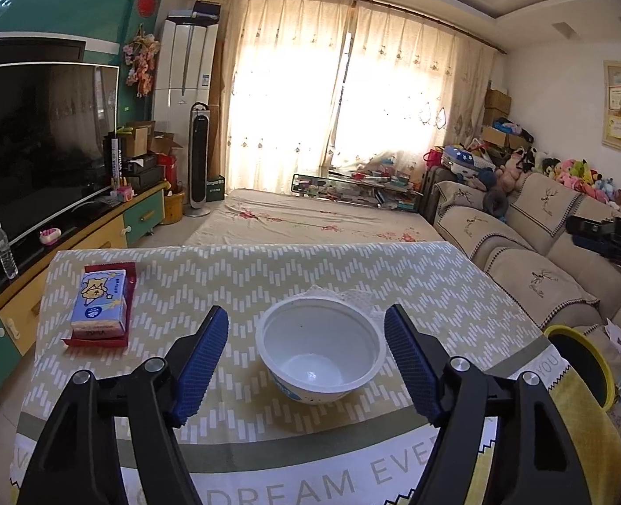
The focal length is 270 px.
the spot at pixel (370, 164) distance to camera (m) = 2.60
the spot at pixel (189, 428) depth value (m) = 0.14
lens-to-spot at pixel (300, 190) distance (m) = 2.45
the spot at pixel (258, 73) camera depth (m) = 2.17
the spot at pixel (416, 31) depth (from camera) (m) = 1.88
